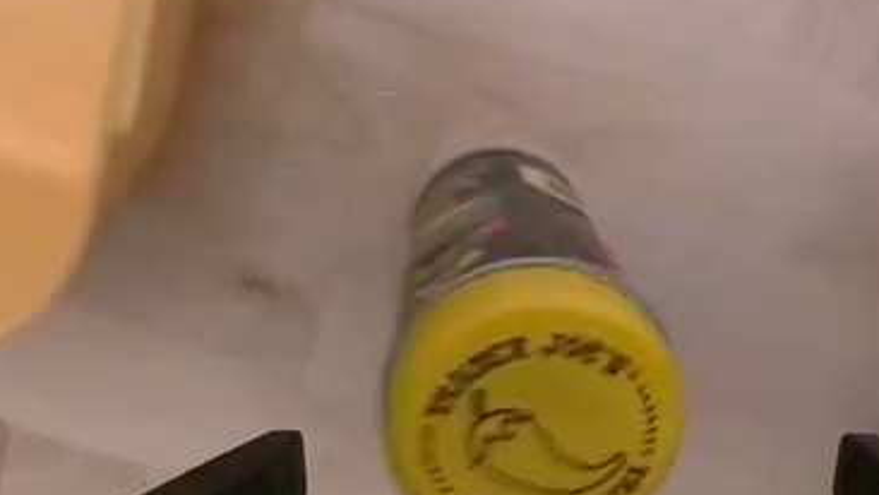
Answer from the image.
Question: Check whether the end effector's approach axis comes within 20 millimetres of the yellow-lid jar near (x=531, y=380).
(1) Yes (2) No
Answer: 1

